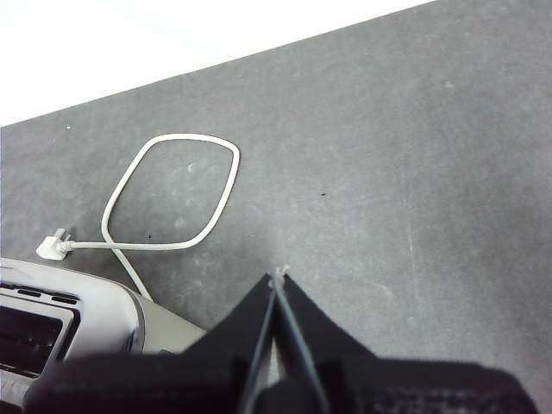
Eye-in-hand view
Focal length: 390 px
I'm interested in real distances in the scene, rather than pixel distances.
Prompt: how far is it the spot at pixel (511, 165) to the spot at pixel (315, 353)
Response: 16.8 in.

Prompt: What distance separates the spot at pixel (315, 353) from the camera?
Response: 3.2 in.

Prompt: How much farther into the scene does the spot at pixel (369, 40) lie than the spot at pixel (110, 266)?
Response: 3.2 in.

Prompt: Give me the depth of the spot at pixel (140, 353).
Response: 9.3 in.

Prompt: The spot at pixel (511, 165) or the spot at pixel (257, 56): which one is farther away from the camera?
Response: The spot at pixel (257, 56).

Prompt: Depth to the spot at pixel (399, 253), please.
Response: 16.0 in.

